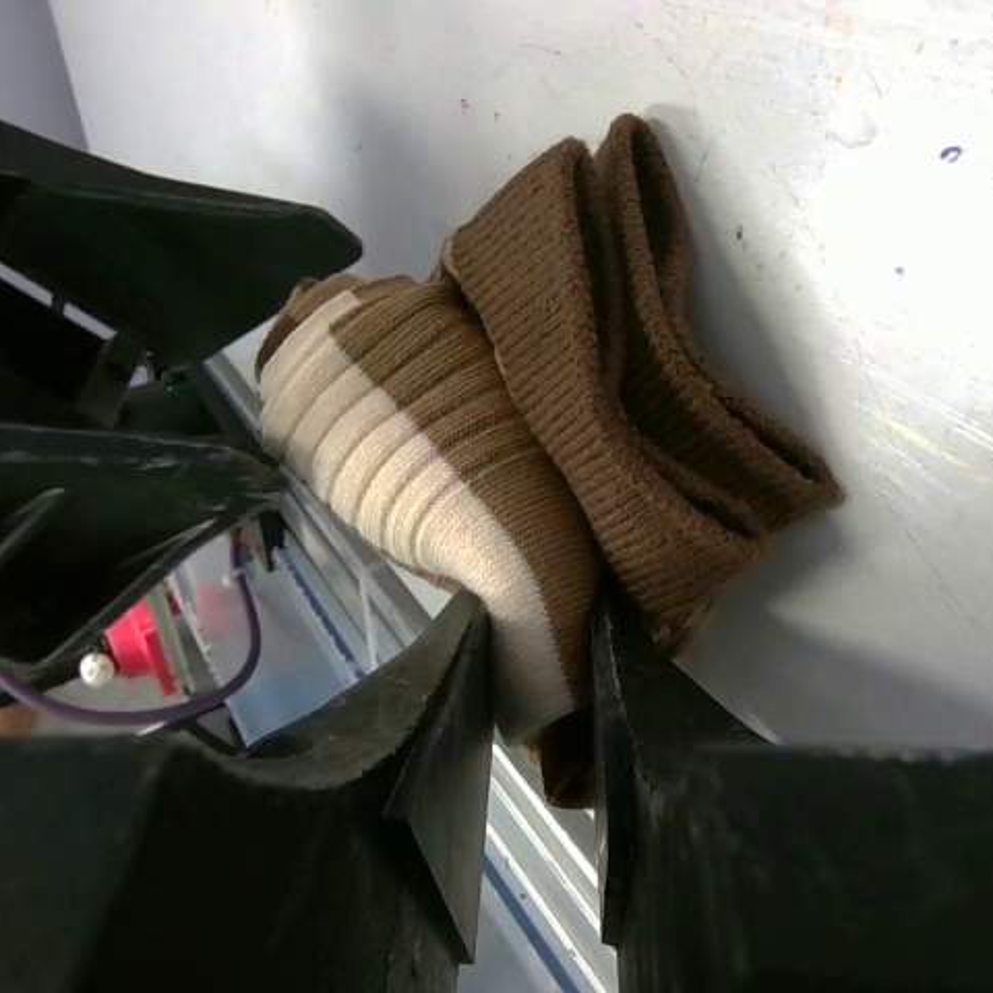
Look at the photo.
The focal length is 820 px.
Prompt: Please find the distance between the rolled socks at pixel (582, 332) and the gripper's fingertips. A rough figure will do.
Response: About 6 cm

